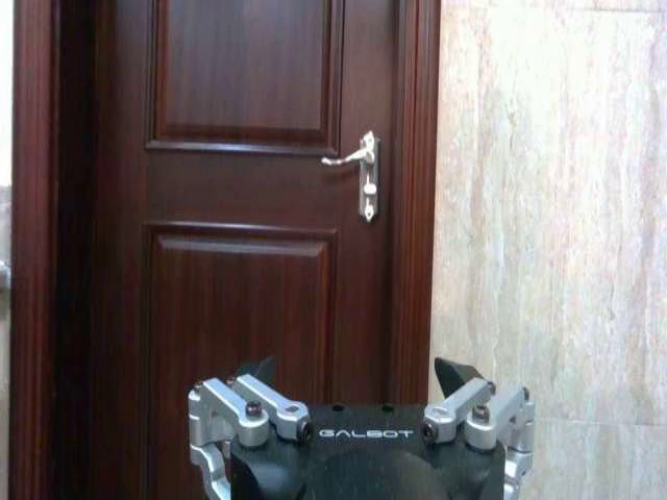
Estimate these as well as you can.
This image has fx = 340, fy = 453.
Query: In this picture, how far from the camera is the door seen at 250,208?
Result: about 77.7 centimetres
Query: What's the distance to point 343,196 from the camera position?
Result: about 77.1 centimetres
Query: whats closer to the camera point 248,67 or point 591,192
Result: point 591,192
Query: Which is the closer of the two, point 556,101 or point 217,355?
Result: point 556,101
